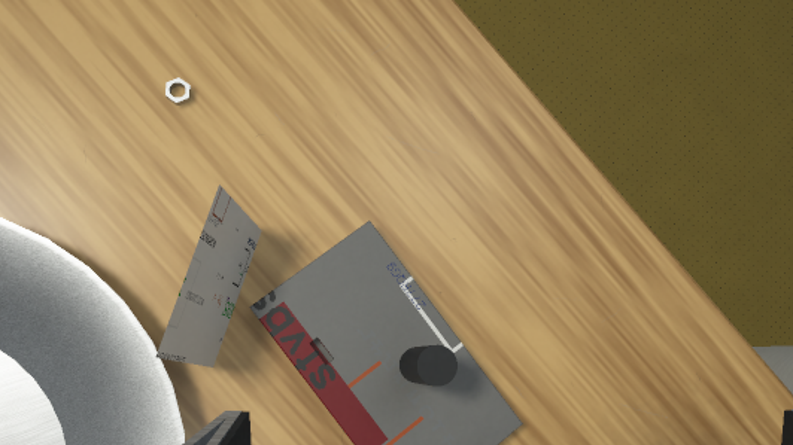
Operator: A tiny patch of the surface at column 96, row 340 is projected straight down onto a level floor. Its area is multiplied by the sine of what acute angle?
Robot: 71 degrees.
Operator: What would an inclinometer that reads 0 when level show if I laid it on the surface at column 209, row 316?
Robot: 80 degrees.
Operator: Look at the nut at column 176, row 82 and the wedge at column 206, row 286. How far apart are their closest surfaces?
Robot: 5 cm.
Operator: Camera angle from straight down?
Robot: 13 degrees.
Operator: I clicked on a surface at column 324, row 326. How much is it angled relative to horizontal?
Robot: 0 degrees.
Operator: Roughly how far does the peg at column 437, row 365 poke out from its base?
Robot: 5 cm.
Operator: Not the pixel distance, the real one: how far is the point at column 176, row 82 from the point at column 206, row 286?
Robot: 10 cm.
